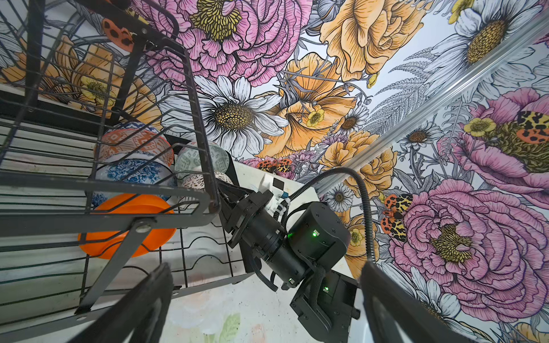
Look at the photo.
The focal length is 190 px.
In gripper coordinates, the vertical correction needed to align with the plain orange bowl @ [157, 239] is 151 mm down.
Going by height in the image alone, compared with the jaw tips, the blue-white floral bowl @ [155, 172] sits higher.
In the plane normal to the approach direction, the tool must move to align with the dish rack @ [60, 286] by 249 mm to the left and 137 mm down.
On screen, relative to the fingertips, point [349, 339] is lower.
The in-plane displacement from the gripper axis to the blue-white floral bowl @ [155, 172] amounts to 178 mm to the left and 57 mm down.
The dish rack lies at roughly 230 mm from the camera.
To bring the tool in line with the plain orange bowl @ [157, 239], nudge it left.
